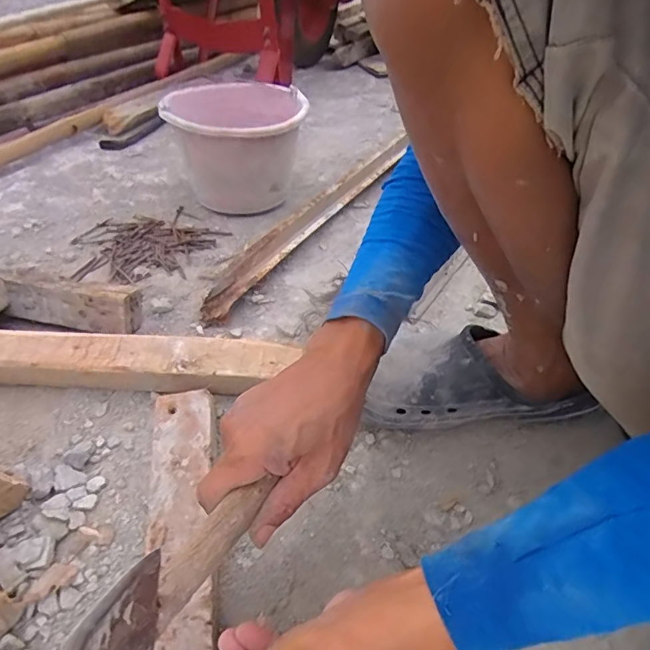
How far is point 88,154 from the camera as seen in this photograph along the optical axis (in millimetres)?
1019

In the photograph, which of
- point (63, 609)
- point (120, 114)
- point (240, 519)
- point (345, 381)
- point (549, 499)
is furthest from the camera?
point (120, 114)

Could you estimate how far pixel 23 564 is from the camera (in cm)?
38.3

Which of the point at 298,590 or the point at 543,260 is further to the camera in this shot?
the point at 298,590

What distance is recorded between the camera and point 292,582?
38.5 cm

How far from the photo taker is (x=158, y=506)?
1.296 feet

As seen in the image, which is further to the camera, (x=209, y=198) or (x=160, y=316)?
(x=209, y=198)

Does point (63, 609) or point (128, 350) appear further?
point (128, 350)

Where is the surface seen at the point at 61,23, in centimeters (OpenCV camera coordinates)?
(-74.6, -85.3, 139.5)

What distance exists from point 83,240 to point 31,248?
73 millimetres

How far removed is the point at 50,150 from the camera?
3.284ft

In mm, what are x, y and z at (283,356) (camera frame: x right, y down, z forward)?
(-44, 33, 518)

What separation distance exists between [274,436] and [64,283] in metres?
0.40

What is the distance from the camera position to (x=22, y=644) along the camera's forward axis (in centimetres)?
34.4

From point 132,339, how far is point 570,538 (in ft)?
1.48

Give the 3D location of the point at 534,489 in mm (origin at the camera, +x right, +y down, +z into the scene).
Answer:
(191, 150, 449)

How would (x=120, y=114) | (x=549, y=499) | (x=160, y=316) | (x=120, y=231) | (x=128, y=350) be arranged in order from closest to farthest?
(x=549, y=499)
(x=128, y=350)
(x=160, y=316)
(x=120, y=231)
(x=120, y=114)

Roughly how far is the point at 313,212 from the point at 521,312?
18.36 inches

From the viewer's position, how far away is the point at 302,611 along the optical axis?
0.37 meters

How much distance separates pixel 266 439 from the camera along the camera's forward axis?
303mm

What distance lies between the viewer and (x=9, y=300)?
59.5 cm

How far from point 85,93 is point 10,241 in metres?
0.60

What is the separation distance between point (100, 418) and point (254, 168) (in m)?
0.45
